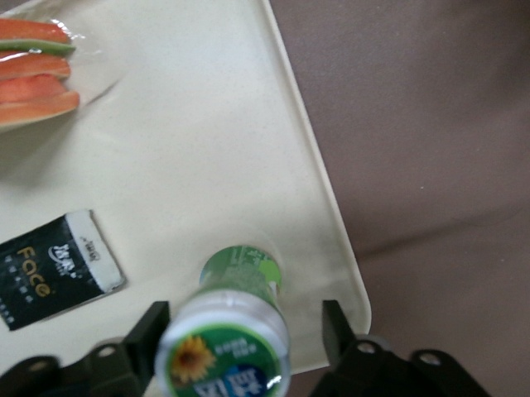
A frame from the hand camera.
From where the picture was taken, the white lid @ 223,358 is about 11.9cm away.
